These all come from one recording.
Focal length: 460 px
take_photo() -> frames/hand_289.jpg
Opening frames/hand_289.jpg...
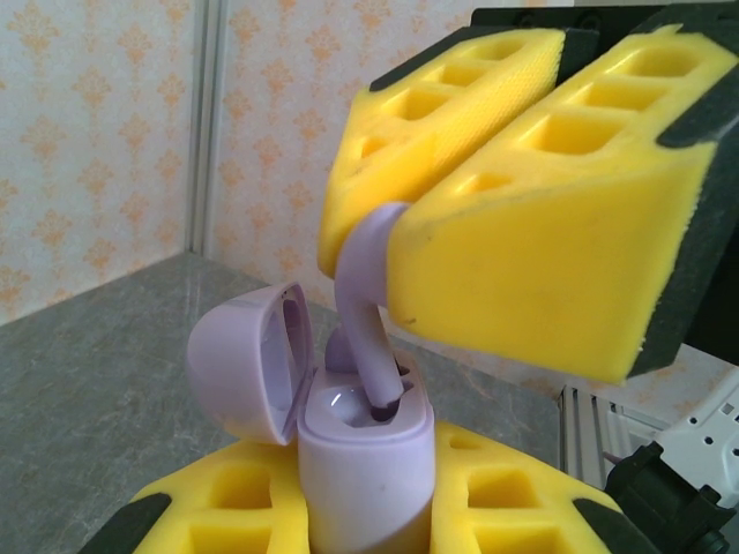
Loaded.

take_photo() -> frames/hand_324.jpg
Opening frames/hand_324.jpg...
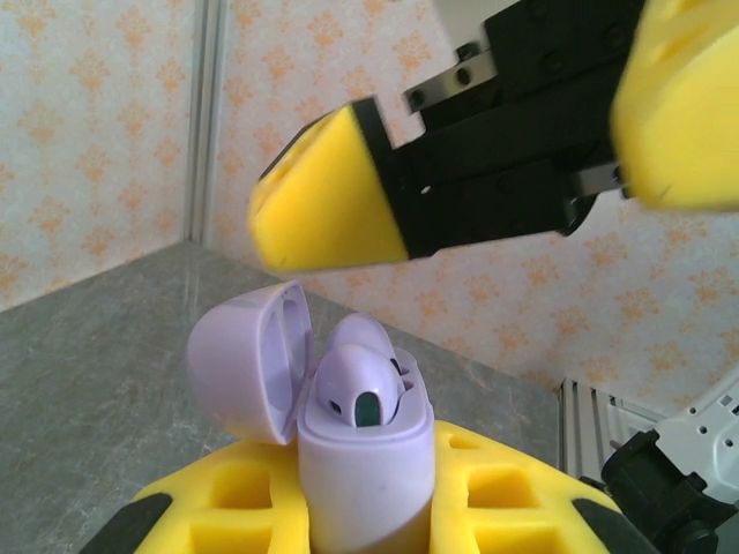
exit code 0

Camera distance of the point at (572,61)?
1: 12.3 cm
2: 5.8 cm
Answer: 1
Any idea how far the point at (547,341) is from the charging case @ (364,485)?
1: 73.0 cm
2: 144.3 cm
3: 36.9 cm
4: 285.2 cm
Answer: 1
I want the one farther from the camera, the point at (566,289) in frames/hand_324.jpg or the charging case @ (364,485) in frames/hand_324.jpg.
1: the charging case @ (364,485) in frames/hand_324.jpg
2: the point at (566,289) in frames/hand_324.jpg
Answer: 2
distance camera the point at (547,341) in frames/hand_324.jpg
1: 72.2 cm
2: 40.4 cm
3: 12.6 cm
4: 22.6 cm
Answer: 1
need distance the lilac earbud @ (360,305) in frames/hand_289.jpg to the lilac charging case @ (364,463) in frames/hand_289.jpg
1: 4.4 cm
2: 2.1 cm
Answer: 2
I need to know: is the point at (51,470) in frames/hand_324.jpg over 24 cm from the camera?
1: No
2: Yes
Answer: 2
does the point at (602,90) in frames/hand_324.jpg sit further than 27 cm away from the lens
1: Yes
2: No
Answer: 2
